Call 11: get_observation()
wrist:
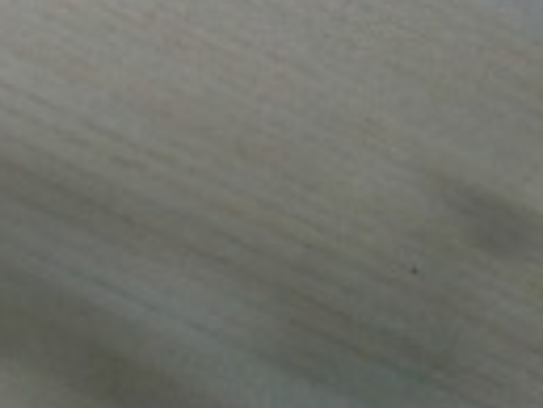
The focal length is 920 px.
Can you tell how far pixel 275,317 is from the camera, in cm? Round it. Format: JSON {"estimate_cm": 12}
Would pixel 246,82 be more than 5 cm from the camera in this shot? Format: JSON {"estimate": true}
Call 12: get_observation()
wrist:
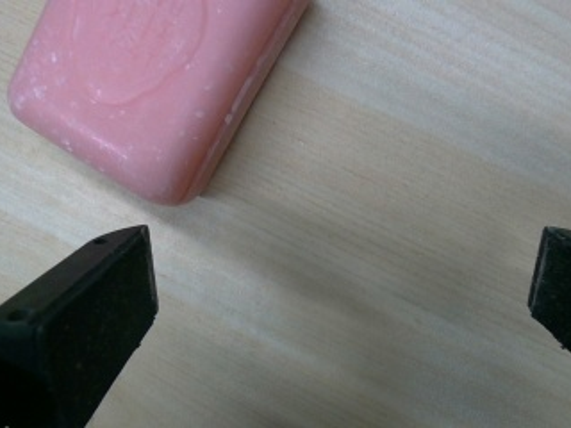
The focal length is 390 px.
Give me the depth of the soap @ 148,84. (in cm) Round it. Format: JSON {"estimate_cm": 10}
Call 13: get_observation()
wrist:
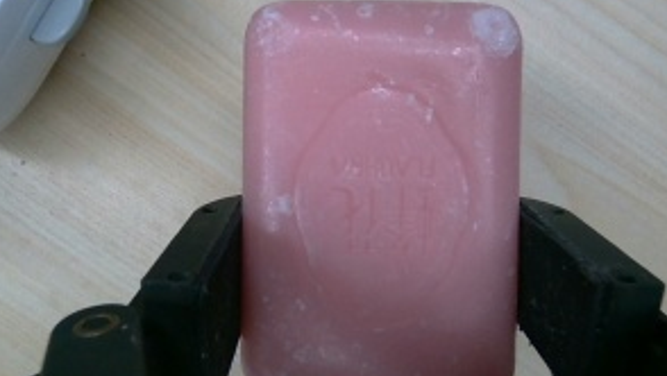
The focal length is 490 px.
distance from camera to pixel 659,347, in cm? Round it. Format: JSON {"estimate_cm": 7}
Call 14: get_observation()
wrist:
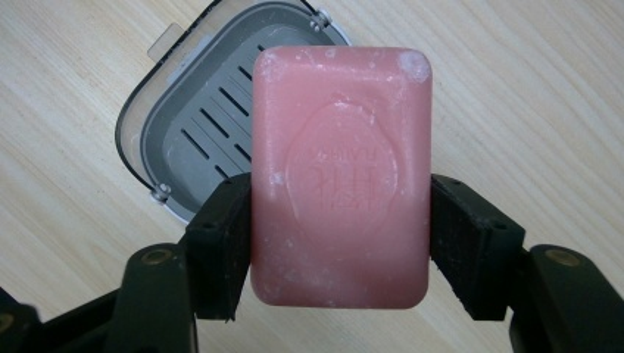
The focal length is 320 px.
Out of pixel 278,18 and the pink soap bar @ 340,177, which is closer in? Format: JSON {"estimate": "pink soap bar @ 340,177"}
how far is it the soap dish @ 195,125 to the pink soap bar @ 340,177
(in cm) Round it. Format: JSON {"estimate_cm": 13}
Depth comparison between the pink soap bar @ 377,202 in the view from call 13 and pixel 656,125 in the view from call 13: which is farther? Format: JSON {"estimate": "pixel 656,125 in the view from call 13"}
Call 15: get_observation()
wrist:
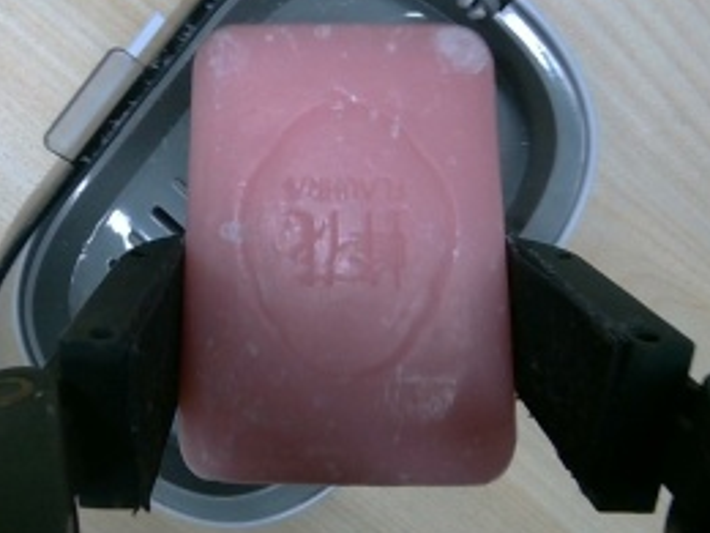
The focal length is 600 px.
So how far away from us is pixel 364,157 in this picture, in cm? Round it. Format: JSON {"estimate_cm": 9}
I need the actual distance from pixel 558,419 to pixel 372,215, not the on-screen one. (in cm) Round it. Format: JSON {"estimate_cm": 4}
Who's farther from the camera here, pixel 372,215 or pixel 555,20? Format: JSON {"estimate": "pixel 555,20"}
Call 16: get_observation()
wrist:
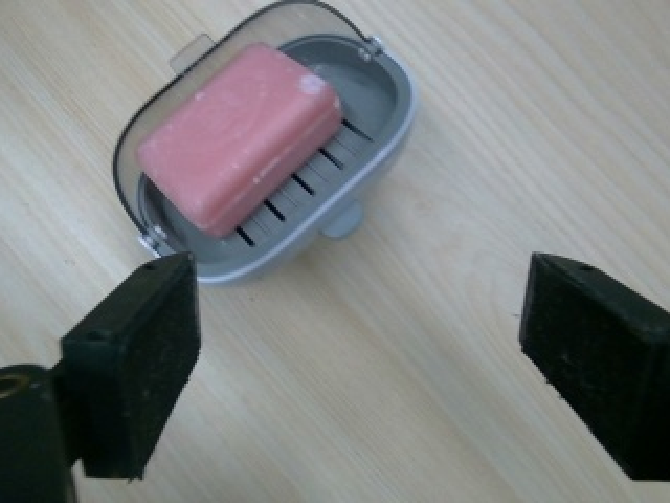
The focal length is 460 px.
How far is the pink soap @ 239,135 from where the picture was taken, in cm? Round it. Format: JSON {"estimate_cm": 18}
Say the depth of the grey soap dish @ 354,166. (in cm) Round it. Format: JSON {"estimate_cm": 18}
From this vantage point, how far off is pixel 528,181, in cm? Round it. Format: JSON {"estimate_cm": 25}
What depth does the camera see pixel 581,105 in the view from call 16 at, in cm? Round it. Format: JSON {"estimate_cm": 25}
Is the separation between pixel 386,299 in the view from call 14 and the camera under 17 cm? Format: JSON {"estimate": true}
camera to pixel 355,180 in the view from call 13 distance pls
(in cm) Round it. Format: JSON {"estimate_cm": 9}
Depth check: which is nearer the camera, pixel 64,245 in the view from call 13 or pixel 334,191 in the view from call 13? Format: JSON {"estimate": "pixel 334,191 in the view from call 13"}
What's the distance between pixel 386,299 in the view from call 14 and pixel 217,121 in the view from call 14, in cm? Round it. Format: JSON {"estimate_cm": 14}
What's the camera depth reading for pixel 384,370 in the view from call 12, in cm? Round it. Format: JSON {"estimate_cm": 12}
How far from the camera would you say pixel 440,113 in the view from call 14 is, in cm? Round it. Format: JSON {"estimate_cm": 21}
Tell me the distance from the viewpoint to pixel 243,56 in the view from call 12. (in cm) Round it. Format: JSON {"estimate_cm": 10}
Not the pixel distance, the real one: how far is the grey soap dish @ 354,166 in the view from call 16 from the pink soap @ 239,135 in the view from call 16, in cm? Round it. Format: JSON {"estimate_cm": 5}
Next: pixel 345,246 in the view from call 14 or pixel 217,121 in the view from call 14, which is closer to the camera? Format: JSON {"estimate": "pixel 345,246 in the view from call 14"}
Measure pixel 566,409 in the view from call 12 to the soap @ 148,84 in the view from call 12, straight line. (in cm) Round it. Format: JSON {"estimate_cm": 15}
